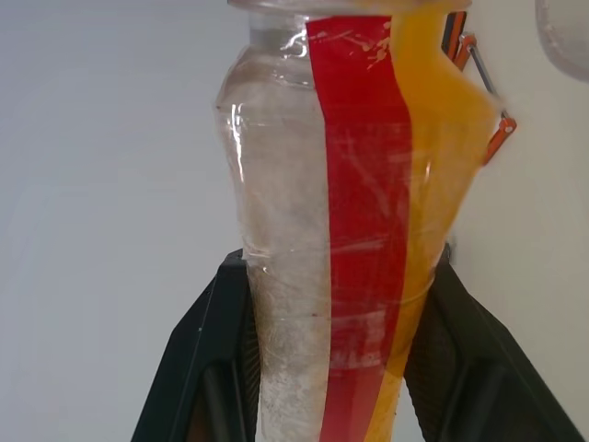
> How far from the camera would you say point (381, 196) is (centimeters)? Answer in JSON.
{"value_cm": 6.0}
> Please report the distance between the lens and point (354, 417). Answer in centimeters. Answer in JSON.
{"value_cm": 8.0}
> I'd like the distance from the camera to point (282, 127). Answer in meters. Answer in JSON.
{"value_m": 0.061}
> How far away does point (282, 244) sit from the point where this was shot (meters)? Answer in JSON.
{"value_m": 0.066}
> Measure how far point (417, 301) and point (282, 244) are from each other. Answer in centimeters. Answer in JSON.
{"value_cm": 2.7}
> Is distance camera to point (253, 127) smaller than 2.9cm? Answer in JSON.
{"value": false}
